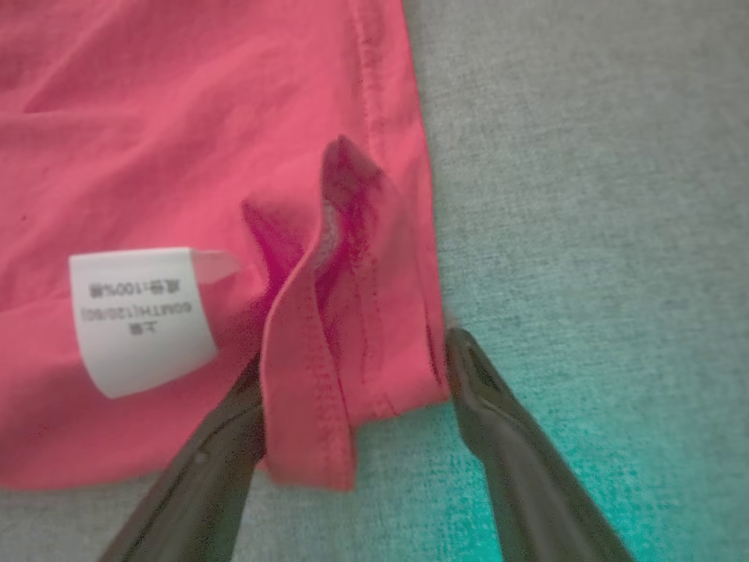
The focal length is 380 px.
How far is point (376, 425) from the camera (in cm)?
9.8
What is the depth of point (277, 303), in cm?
8.1
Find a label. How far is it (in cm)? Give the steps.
Location: (141, 316)
Edges: (124, 251), (156, 385)
Span in pixels = √((156 − 124)² + (385 − 251)²) = 138 px
Real span ≈ 3.0 cm
Distance from the camera = focal length × real span ÷ span in pixels = 380 × 3.0 ÷ 138 = 8.3 cm
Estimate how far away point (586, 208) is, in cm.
10.2
